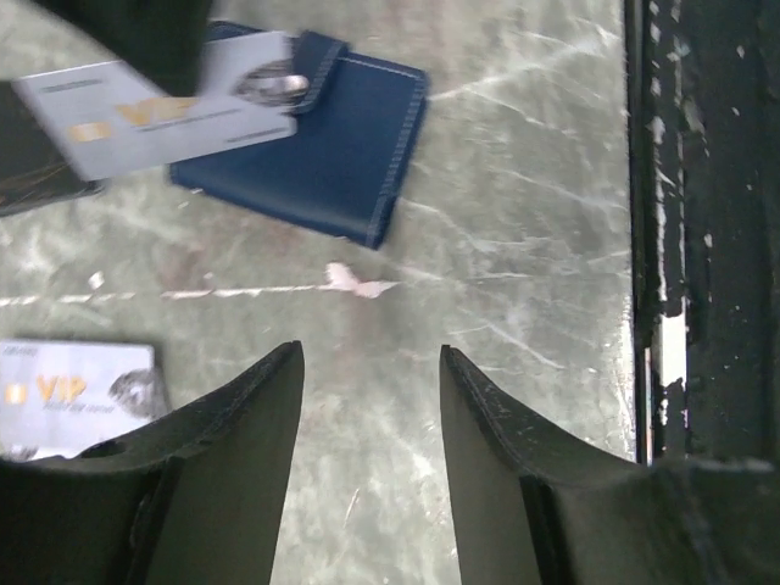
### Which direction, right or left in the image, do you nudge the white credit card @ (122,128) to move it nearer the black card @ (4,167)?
left

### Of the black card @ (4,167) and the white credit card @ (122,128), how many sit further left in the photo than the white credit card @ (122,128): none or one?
one

